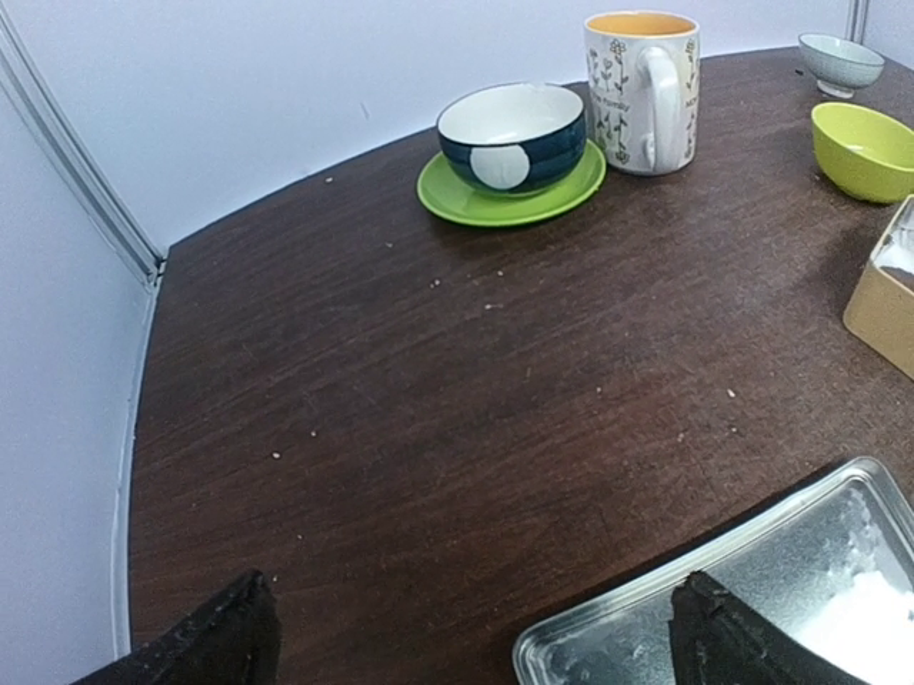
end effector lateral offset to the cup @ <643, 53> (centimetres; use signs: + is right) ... 11.3
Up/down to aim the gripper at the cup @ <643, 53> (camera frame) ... up
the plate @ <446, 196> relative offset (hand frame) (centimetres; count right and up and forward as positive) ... [-2.2, 5.2, 31.7]
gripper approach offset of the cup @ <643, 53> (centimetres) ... 26.3
